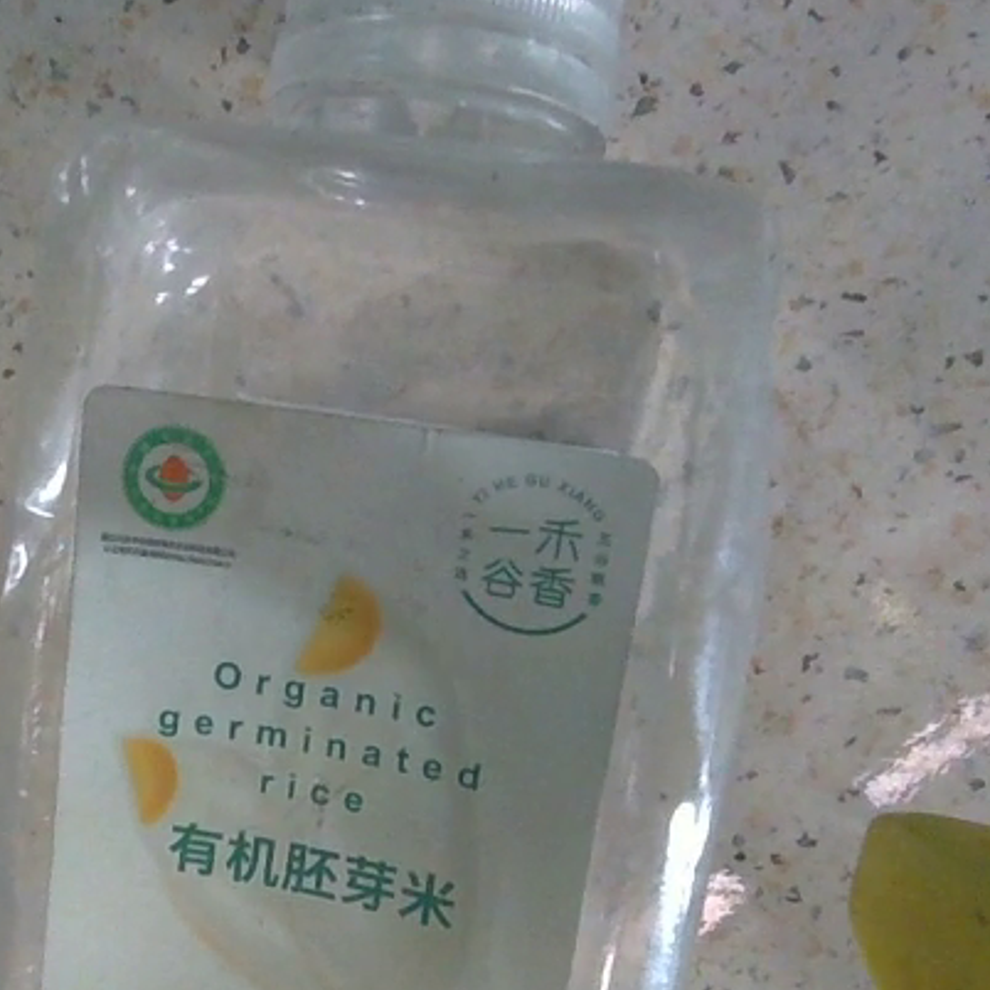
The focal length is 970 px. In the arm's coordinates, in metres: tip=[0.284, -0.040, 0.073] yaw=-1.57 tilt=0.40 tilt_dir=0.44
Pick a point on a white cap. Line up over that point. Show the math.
White cap: pixel (533, 3)
Going straight down, the gripper lands at: (391, 814)
Offset right in the picture ≈ 0.014 m
Offset up in the picture ≈ 0.099 m
Picture right, in the arm's axes = (cos(yaw), sin(yaw)) = (cos(-1.57), sin(-1.57)) = (0.001, -1.000)
Picture up, in the arm's axes = (-sin(yaw), cos(yaw)) = (1.000, 0.001)
Move = offset right × picture right + offset up × picture up = 0.014 × (0.001, -1.000) + 0.099 × (1.000, 0.001) = (0.099, -0.014) m
Target = tip + move = (0.284, -0.040) + (0.099, -0.014) = (0.383, -0.054) m
Length of the move = √(0.099² + (-0.014)²) = 0.100 m
Lined up already (within 0.02 m)? 0.100 ≥ 0.02, so no
